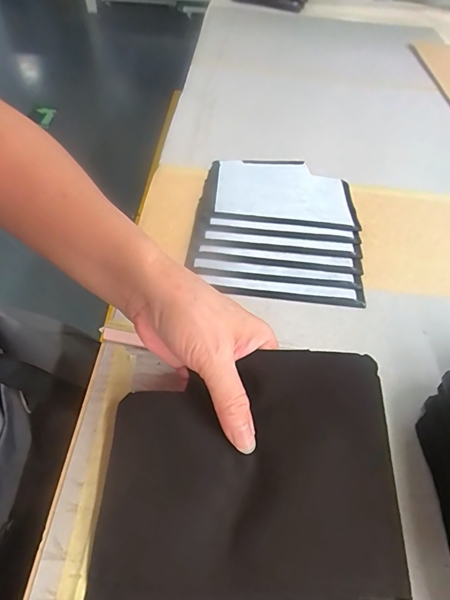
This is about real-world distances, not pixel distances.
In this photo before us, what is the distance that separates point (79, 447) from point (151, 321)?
0.101 meters

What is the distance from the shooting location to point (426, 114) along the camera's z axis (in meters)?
0.706

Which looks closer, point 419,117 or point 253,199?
point 253,199

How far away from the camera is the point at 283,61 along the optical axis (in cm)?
90.5

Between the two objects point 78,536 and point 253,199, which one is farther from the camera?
point 253,199

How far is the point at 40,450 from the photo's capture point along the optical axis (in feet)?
1.175

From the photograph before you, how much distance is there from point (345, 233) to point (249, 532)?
310 millimetres

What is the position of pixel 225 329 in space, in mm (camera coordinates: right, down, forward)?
(0, 19, 243)

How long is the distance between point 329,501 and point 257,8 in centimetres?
104.5

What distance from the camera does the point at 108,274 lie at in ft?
0.879

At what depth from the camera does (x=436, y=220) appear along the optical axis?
45.4cm

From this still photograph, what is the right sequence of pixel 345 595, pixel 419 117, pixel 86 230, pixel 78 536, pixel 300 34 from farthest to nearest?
pixel 300 34 → pixel 419 117 → pixel 86 230 → pixel 78 536 → pixel 345 595

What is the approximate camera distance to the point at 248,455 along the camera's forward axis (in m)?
0.242

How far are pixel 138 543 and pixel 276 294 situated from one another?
22.5 centimetres

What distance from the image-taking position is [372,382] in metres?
0.230

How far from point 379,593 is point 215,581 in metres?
0.087

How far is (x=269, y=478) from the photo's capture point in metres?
0.234

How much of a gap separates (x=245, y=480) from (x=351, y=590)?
3.03 inches

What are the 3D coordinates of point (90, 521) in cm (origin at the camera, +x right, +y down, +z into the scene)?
(-8.1, 13.3, 23.5)

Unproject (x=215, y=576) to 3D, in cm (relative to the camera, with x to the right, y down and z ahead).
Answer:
(-0.5, 15.4, 21.6)

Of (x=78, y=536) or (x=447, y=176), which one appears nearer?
(x=78, y=536)

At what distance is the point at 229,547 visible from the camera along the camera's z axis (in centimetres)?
22.2

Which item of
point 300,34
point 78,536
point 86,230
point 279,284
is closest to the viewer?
point 78,536
